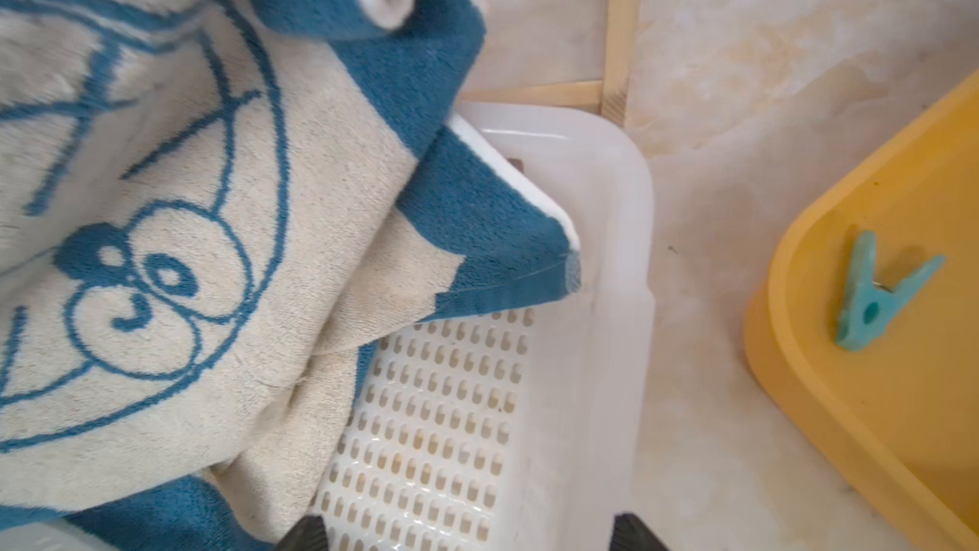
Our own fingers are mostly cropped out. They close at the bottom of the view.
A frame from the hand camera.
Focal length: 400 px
**Question:** Would you say the teal clothespin located at x=873, y=304 is left or right of the gripper?
**Answer:** right

**Question:** Can you confirm the yellow bin located at x=930, y=412 lies to the right of the end effector? (yes/no)
**Answer:** yes

**Question:** How far do the arm's fingertips sit from the cartoon towel located at x=207, y=189, in inches?
**Answer:** 5.0

**Question:** How far left or right of the fingertips is the white basket located at x=474, y=489, in inches? Positive means right.
**Answer:** 0.1

**Question:** If the hand keeps moving straight where it points, how far until the fingertips are level with the yellow bin located at x=930, y=412, in inches?
**Answer:** 3.2

